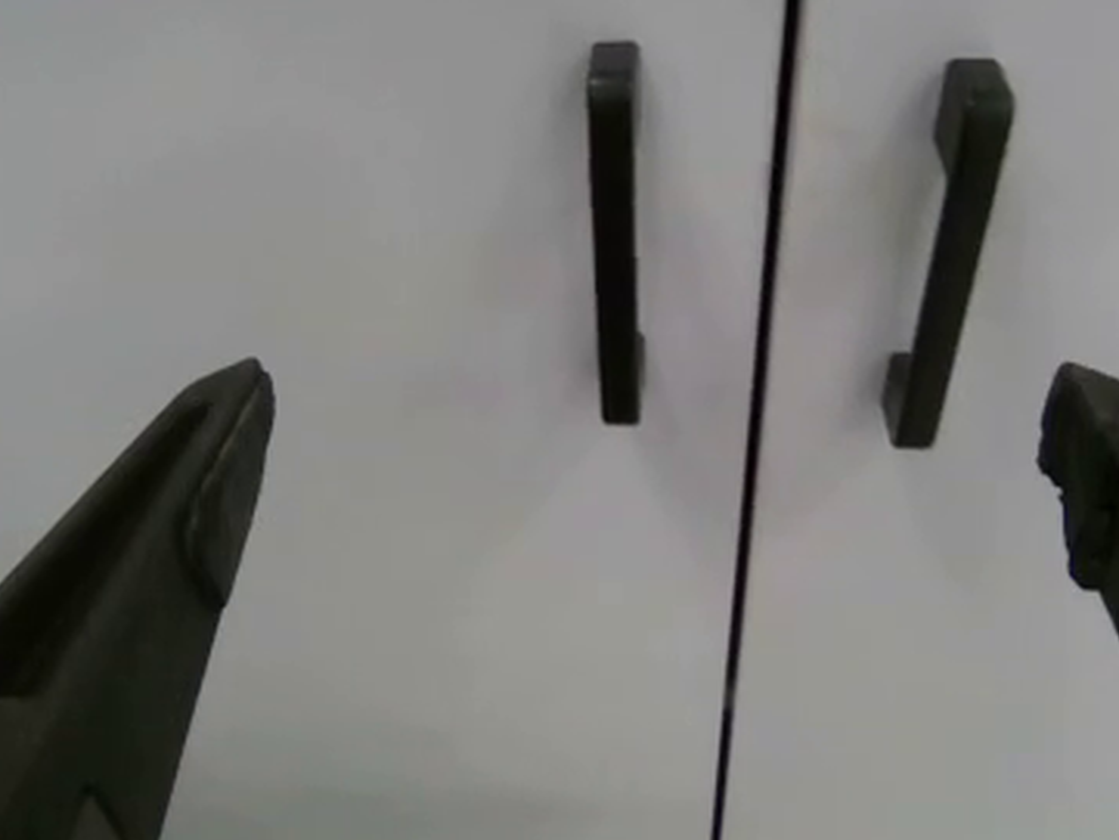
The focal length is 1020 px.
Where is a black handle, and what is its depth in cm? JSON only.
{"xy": [974, 113], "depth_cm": 21.5}
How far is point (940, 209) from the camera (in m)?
0.251
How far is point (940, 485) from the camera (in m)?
0.307
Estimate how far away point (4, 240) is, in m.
0.292
